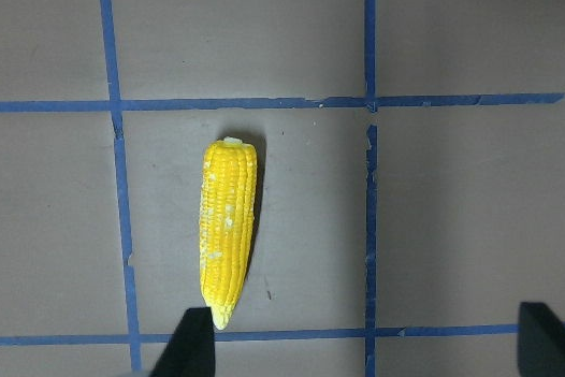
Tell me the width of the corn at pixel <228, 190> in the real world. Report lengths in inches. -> ~1.8 in
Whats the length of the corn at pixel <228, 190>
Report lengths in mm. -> ~184 mm
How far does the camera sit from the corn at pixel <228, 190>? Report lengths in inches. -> ~17.0 in
